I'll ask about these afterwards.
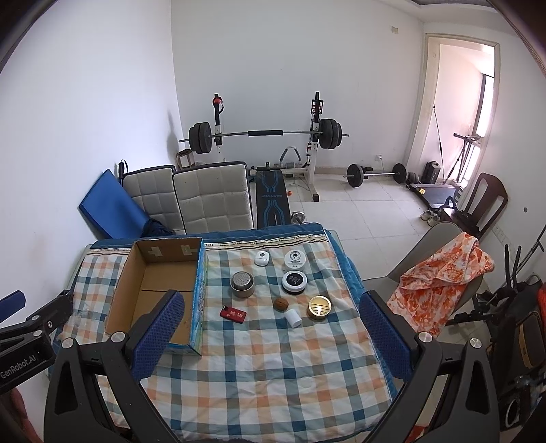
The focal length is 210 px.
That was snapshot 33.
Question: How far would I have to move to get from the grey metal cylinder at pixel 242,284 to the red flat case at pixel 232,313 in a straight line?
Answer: 8.5 centimetres

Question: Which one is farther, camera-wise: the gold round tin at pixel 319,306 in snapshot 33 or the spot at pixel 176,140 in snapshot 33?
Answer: The spot at pixel 176,140 in snapshot 33

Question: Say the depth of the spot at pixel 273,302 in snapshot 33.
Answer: 57.5 centimetres

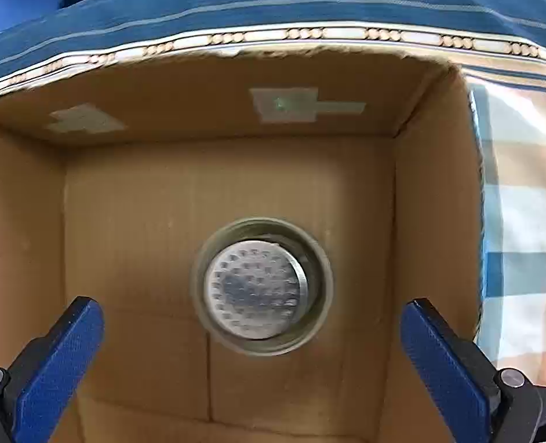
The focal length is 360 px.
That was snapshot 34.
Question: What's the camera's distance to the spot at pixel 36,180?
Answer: 21.0 centimetres

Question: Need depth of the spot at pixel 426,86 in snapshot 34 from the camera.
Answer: 12.9 centimetres

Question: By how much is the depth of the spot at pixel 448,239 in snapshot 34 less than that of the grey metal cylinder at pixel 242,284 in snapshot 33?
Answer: 44.0 centimetres

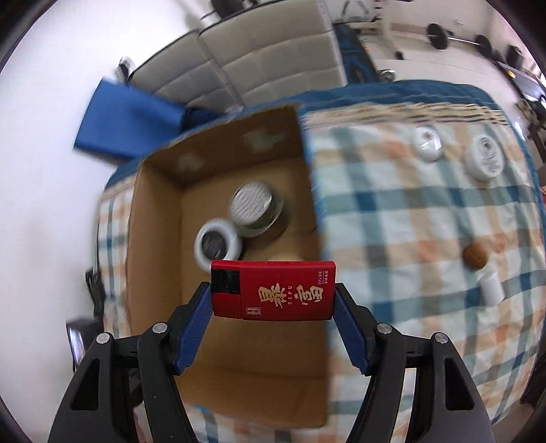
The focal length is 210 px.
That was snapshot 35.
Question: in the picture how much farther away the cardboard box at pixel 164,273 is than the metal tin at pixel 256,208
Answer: 5.3 centimetres

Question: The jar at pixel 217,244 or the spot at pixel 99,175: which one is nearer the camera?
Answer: The jar at pixel 217,244

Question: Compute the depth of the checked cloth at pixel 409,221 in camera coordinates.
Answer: 23.3 centimetres

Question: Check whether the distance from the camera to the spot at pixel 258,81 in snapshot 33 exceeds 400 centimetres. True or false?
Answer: False

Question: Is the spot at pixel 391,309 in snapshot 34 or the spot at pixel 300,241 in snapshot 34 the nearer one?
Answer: The spot at pixel 300,241 in snapshot 34

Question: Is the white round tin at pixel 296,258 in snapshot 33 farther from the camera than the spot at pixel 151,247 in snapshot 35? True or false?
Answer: True

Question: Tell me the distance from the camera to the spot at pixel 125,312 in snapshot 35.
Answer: 37.6 centimetres

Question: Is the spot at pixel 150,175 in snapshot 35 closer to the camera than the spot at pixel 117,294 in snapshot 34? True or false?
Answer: False

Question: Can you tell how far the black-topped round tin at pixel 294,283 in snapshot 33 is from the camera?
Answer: 59.9 centimetres

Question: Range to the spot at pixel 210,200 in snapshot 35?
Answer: 33.7 centimetres

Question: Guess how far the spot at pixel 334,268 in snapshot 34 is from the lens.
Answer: 21.5 centimetres

